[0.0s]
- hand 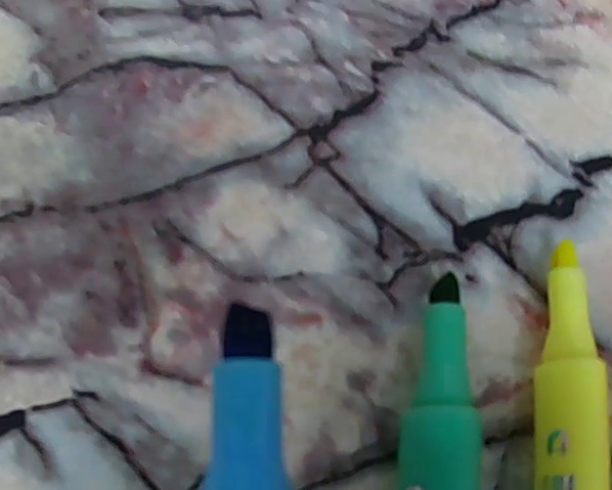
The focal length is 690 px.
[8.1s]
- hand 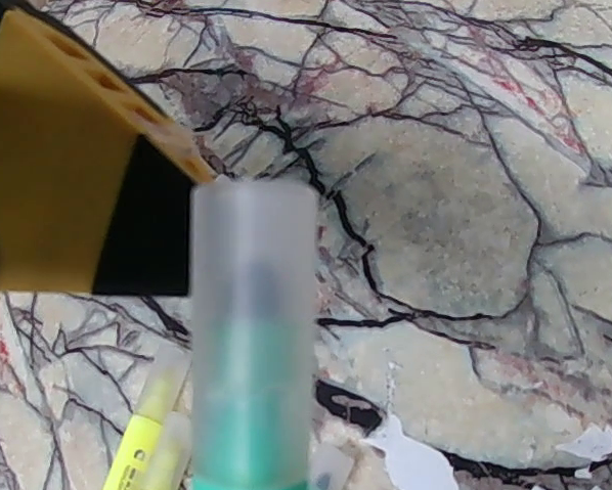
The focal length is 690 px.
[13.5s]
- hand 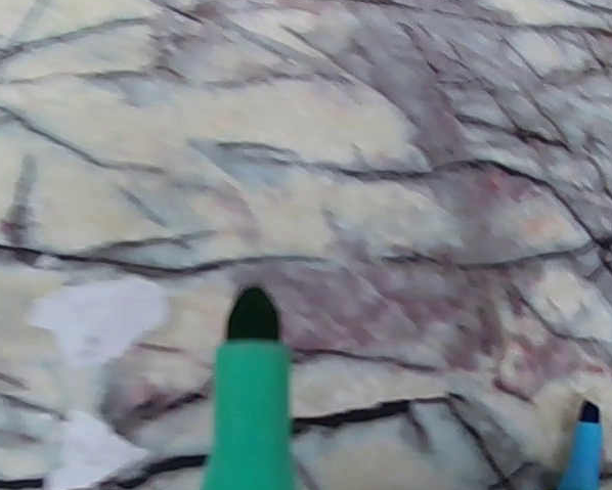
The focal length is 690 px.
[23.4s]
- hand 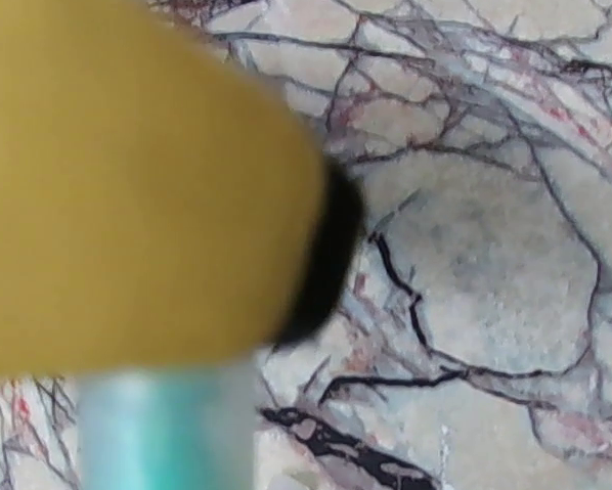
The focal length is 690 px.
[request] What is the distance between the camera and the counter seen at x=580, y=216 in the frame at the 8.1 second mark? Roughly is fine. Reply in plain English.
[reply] It's roughly 283 millimeters from the lens.
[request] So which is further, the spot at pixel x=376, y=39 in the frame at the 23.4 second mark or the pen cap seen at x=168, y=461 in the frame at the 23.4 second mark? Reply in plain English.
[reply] Looks like the spot at pixel x=376, y=39 in the frame at the 23.4 second mark.
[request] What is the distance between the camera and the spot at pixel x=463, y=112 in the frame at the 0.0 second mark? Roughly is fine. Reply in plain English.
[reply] I'd estimate 154 millimeters.
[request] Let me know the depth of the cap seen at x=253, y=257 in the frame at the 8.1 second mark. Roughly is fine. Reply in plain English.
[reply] The cap seen at x=253, y=257 in the frame at the 8.1 second mark sits about 77 millimeters away.
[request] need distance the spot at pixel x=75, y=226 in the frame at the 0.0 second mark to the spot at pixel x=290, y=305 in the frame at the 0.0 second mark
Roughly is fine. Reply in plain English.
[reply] Looks like 45 millimeters.
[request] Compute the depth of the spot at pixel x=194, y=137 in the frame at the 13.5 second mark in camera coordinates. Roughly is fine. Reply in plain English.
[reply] That's 205 millimeters.
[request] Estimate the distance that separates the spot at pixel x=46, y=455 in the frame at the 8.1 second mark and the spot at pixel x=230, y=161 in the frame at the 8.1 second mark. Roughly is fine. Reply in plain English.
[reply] ~177 millimeters
